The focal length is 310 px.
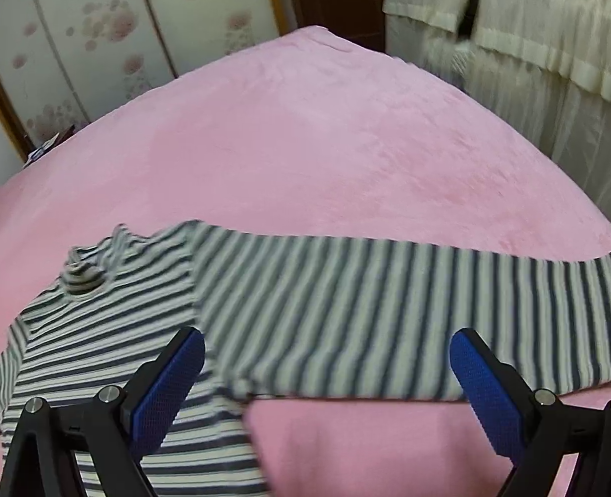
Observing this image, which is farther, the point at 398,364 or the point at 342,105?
the point at 342,105

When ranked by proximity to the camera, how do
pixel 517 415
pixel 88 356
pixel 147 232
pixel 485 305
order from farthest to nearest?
pixel 147 232
pixel 88 356
pixel 485 305
pixel 517 415

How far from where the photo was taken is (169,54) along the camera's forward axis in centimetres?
152.6

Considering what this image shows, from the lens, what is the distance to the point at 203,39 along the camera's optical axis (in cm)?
152.7

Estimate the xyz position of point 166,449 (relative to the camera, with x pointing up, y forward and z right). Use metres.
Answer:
(-0.167, 0.198, -0.119)

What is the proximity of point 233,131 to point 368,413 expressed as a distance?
1.654 ft

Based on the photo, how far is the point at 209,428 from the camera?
20.1cm

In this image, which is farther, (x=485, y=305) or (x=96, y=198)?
(x=96, y=198)

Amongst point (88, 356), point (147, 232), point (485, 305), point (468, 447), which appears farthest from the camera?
point (147, 232)

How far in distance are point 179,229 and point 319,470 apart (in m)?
0.280

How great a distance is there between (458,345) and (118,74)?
7.333 ft

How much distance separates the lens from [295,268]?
0.929ft

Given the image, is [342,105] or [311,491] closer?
[311,491]

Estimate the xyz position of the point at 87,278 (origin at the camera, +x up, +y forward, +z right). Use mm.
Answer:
(-40, 327, -285)

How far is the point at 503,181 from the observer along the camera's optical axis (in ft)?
0.958

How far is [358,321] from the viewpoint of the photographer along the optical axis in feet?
0.774

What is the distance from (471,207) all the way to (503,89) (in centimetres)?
83.9

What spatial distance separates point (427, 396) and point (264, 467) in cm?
13.0

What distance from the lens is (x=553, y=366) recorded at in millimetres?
164

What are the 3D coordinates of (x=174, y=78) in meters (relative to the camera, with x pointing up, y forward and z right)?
(1.101, 1.657, -0.876)

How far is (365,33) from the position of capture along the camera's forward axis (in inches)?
88.85

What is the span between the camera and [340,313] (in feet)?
0.800

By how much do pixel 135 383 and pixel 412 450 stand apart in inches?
7.12
